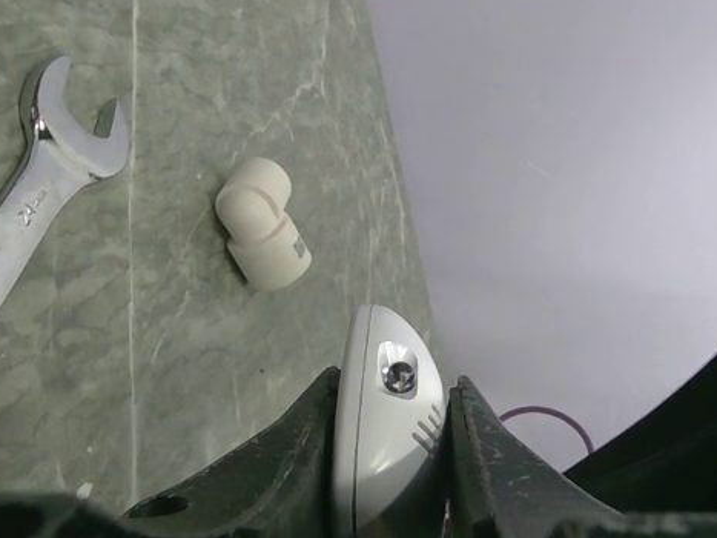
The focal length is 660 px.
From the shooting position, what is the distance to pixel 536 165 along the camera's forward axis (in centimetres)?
70.0

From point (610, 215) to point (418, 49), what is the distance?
27.3 centimetres

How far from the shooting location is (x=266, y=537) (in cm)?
6.5

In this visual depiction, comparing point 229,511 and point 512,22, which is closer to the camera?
point 229,511

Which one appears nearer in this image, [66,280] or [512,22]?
[66,280]

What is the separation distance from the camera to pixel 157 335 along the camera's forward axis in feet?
1.003

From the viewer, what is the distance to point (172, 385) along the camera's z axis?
307mm

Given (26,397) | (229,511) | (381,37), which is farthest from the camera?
(381,37)

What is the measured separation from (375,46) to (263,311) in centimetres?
41.2

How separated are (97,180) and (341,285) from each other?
242mm

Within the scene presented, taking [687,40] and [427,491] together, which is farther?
[687,40]

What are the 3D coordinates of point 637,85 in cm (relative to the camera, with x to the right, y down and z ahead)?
(28.3, -18.6, 65.4)

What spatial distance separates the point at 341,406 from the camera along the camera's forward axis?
0.374ft

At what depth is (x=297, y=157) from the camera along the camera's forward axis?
18.82 inches

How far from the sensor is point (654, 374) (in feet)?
2.267

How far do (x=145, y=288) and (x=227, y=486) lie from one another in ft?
0.765

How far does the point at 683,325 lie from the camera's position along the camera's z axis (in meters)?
0.672

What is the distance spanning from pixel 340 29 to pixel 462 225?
24.5cm

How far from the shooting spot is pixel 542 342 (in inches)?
28.65

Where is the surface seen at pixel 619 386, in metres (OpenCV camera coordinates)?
(0.291, 0.131, 0.706)

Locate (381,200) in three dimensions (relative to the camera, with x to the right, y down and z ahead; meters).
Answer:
(0.024, -0.064, 0.635)

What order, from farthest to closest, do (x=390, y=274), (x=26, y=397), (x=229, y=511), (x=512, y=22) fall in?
(x=512, y=22) → (x=390, y=274) → (x=26, y=397) → (x=229, y=511)
